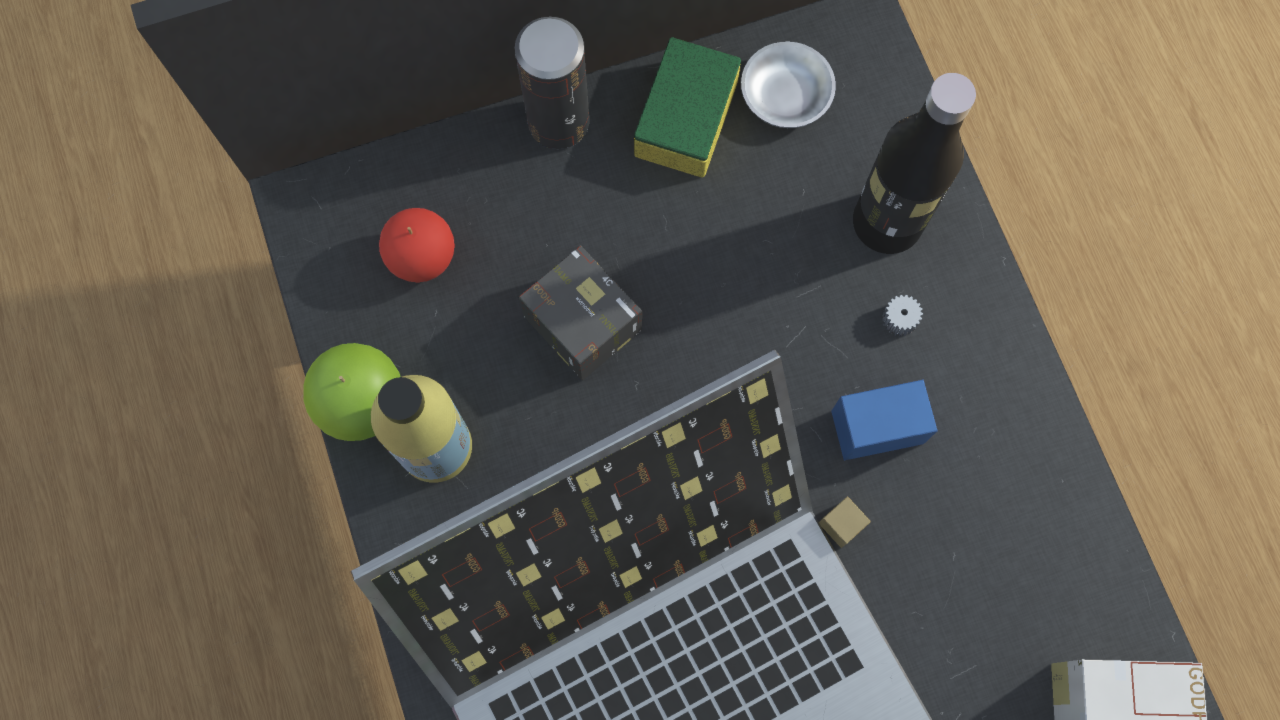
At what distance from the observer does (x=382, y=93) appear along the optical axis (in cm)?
109.4

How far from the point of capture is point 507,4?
1.031 meters

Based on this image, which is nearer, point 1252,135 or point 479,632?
point 479,632

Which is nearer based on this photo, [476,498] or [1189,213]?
[476,498]

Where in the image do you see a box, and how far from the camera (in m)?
(581, 312), 1.007 m

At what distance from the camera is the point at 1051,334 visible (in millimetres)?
1699

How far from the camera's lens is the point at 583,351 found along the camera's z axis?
999 mm

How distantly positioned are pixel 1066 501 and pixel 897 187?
29.0 cm

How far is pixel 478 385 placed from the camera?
1.046m

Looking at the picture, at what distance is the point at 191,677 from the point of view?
5.176 ft

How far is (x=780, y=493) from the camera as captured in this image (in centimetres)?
97.2

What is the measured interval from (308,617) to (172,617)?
16.9 cm

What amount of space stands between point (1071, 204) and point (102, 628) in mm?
1375

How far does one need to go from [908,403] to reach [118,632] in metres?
1.086

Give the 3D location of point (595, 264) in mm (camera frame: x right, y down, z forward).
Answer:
(-35, -76, 1018)

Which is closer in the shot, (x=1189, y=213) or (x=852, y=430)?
(x=852, y=430)

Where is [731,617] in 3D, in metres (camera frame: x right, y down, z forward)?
(0.070, 0.197, 0.985)

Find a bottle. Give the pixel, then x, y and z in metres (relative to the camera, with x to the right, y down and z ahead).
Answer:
[421,428], at (-0.153, 0.048, 0.900)

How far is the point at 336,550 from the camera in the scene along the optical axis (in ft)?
5.314
